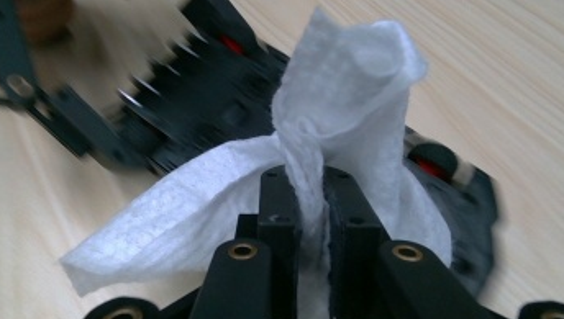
The distance between the camera and the bunched white wipe at (332,79) comes out to 3.8 inches.
The depth of the spot at pixel (276,0) is 9.0 inches.
When the spot at pixel (354,161) and the spot at pixel (133,193) are compared by camera distance, the farther is the spot at pixel (133,193).
When the spot at pixel (351,46) and the spot at pixel (22,252) are compared by camera distance, the farther is the spot at pixel (22,252).
From the bunched white wipe at (332,79) to the spot at pixel (354,161) it is 0.9 inches.
From the viewpoint of this photo, the spot at pixel (256,174) is 3.8 inches away.
